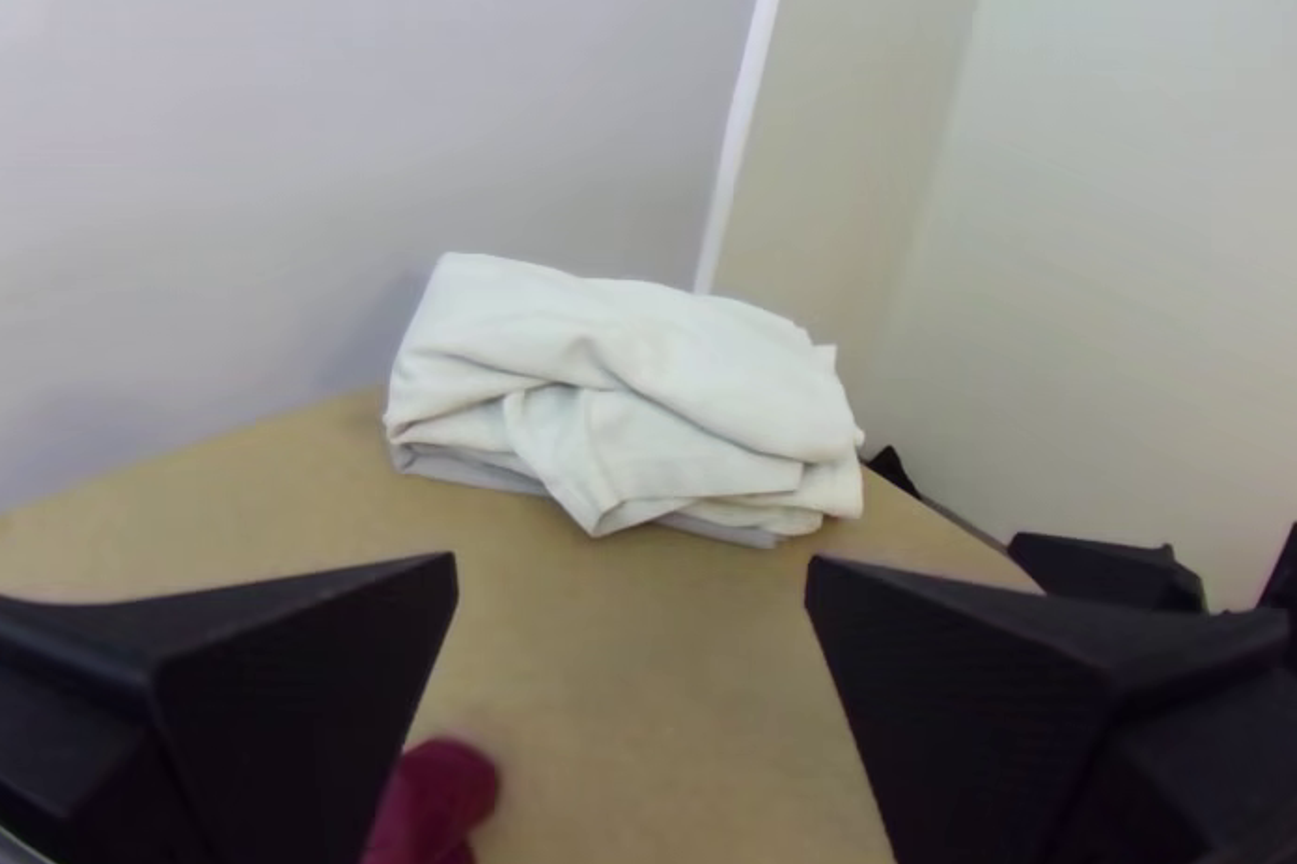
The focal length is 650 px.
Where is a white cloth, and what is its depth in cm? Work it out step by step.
Position in the image: (633, 396)
Edges: (393, 370), (855, 448)
Span in the image = sqrt((855 - 393)**2 + (448 - 370)**2) = 469 px
Physical span ~ 28.9 cm
Distance from the camera = focal length * physical span / span in the image = 650 * 28.9 / 469 = 40.1 cm
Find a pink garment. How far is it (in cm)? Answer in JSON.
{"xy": [441, 799], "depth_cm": 21.4}
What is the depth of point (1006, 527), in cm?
150.2
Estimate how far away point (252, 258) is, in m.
0.447
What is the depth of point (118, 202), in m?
0.337
